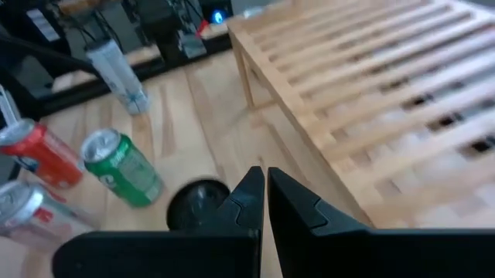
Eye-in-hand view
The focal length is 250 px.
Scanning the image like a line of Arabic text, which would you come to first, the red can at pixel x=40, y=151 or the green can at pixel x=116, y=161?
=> the green can
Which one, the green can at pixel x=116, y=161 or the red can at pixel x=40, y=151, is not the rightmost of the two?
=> the red can
